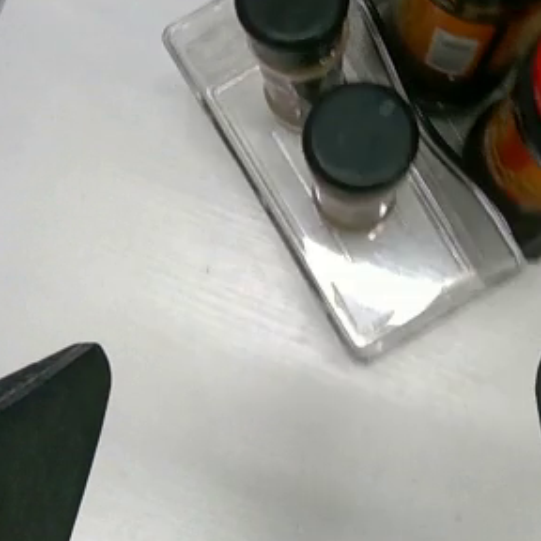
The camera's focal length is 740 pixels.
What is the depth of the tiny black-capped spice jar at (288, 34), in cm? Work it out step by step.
True size ≈ 3.5 cm
Edge pixels: (252, 47), (346, 14)
Size in pixels = √((346 - 252)² + (47 - 14)²) = 100 px
Depth = focal length × true size / size in pixels = 740 × 3.5 / 100 = 25.9 cm
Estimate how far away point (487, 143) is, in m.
0.306
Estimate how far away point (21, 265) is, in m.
0.350
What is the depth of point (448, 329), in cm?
35.5
